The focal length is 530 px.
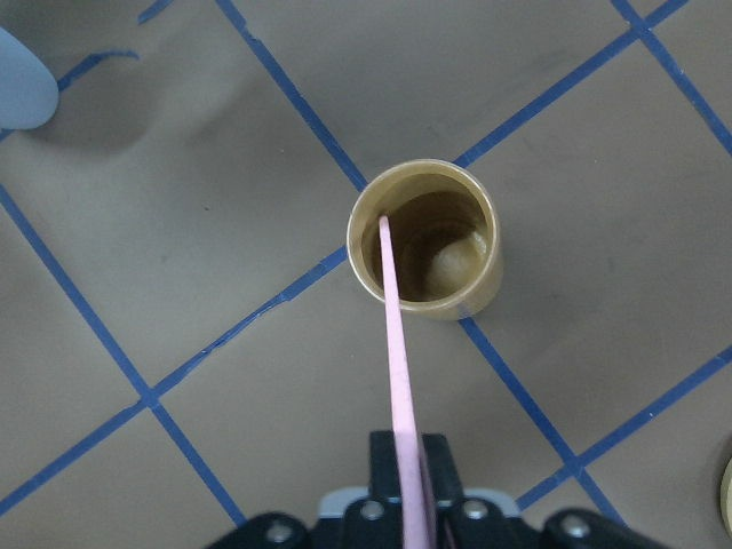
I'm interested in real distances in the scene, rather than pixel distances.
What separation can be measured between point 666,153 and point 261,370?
14.00 inches

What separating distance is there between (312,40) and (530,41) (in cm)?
16.9

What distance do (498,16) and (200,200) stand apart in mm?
274

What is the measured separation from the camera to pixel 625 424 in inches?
16.02

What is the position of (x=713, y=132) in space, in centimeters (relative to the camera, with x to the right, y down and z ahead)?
(25.8, -10.6, 39.9)

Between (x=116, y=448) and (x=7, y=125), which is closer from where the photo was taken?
(x=7, y=125)

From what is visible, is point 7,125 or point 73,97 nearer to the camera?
point 7,125

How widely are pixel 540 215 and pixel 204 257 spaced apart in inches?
10.51

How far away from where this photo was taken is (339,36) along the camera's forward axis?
0.415 meters

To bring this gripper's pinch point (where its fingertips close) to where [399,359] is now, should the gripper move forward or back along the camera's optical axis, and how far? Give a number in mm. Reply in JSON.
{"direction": "forward", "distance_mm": 35}

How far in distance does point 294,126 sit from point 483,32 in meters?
0.163

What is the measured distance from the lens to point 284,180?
16.49 inches

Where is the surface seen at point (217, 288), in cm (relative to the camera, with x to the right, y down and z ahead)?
(-12.4, 1.4, 42.3)

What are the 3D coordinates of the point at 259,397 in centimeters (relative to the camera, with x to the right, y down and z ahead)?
(-9.1, 10.1, 42.3)

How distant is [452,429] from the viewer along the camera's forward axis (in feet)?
1.360

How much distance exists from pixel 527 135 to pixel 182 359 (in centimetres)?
32.5

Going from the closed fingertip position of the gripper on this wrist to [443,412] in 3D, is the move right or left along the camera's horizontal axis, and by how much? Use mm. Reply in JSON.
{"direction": "right", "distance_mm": 44}

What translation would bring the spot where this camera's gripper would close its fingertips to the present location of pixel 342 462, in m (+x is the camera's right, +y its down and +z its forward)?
(-0.035, 0.092, 0.260)

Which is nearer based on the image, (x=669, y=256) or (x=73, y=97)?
(x=669, y=256)

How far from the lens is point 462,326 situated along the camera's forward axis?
0.413 meters

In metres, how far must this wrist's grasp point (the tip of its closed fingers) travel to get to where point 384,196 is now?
0.191

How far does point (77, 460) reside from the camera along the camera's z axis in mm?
432

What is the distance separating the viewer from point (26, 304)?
0.433 m

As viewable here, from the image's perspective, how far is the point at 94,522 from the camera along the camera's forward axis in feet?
1.417

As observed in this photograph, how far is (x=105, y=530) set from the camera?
43.2 centimetres
